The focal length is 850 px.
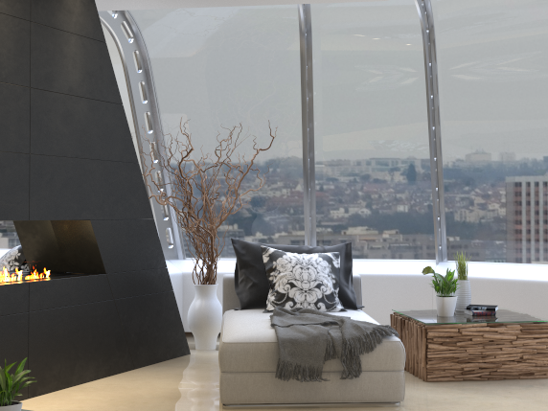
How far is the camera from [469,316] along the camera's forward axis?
644 centimetres

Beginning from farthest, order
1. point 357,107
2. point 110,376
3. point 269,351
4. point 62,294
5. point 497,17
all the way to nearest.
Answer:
point 357,107 > point 497,17 > point 110,376 > point 62,294 > point 269,351

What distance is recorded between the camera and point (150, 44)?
8168mm

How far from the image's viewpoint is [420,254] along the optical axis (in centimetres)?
845

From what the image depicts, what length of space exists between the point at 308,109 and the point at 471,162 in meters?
1.62

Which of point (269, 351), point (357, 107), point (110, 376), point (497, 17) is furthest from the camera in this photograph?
point (357, 107)

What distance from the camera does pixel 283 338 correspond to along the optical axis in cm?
522

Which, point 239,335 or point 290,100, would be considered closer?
point 239,335

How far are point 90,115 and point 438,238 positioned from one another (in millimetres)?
3674

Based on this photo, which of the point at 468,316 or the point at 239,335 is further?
the point at 468,316

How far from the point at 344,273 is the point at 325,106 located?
197 cm

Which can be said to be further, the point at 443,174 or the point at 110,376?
the point at 443,174

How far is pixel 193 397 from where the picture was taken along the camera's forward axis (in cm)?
560

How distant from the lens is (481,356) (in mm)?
6163

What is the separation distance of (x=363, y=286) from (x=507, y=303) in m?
1.33

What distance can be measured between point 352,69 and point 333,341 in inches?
139

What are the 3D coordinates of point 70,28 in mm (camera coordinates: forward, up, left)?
(5919, 1236, 1420)

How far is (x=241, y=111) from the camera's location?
8.26 meters

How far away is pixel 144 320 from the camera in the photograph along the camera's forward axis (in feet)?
22.0

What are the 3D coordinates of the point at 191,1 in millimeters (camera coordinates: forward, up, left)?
(6783, 1633, 663)

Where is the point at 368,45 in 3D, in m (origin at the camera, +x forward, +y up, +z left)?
(7.91, 1.50, -0.88)

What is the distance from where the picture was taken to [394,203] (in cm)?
833

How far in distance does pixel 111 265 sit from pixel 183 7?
2.23 metres
